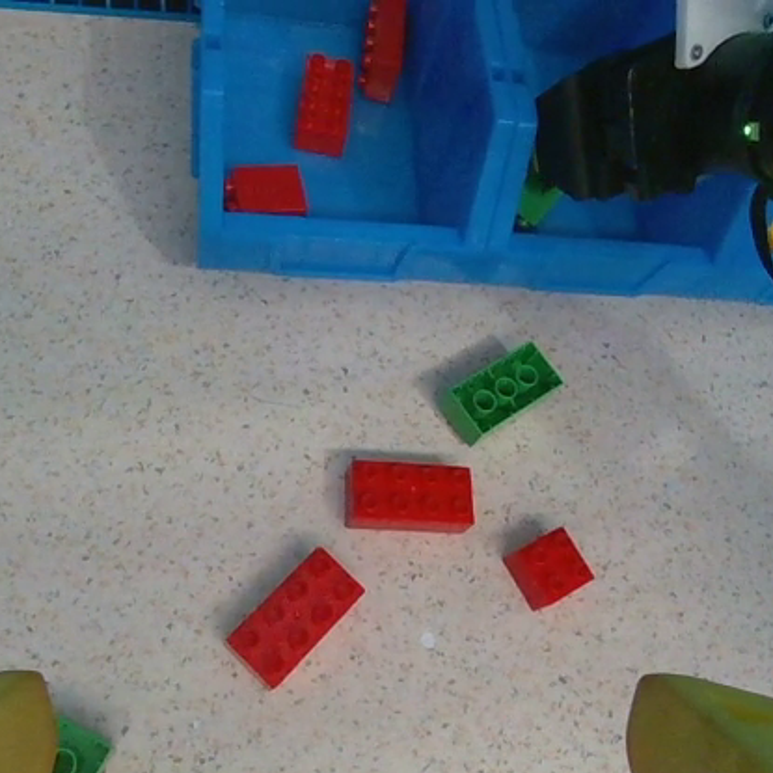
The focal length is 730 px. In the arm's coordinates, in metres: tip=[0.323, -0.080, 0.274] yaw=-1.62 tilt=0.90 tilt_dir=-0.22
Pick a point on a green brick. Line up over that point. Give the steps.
Green brick: pixel (511, 382)
Going straight down, the gripper lands at: (219, 743)
Gap right in the image ≈ 0.147 m
Gap up in the image ≈ 0.187 m
Image right, in the arm's axes = (cos(yaw), sin(yaw)) = (cos(-1.62), sin(-1.62)) = (-0.049, -0.999)
Image up, in the arm's axes = (-sin(yaw), cos(yaw)) = (0.999, -0.049)
Move = gap right × image right + gap up × image up = 0.147 × (-0.049, -0.999) + 0.187 × (0.999, -0.049) = (0.180, -0.156) m
Goal = tip + move = (0.323, -0.080) + (0.180, -0.156) = (0.503, -0.236) m
Length of the move = √(0.180² + (-0.156)²) = 0.238 m
Already lined up (within 0.02 m)? 0.238 ≥ 0.02, so no
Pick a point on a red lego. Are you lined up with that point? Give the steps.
Red lego: pixel (297, 615)
Going straight down, the gripper lands at: (219, 743)
Gap right in the image ≈ 0.031 m
Gap up in the image ≈ 0.057 m
Image right, in the arm's axes = (cos(yaw), sin(yaw)) = (cos(-1.62), sin(-1.62)) = (-0.049, -0.999)
Image up, in the arm's axes = (-sin(yaw), cos(yaw)) = (0.999, -0.049)
Move = gap right × image right + gap up × image up = 0.031 × (-0.049, -0.999) + 0.057 × (0.999, -0.049) = (0.055, -0.034) m
Goal = tip + move = (0.323, -0.080) + (0.055, -0.034) = (0.378, -0.114) m
Length of the move = √(0.055² + (-0.034)²) = 0.065 m
Lined up (within 0.02 m)? 0.065 ≥ 0.02, so no
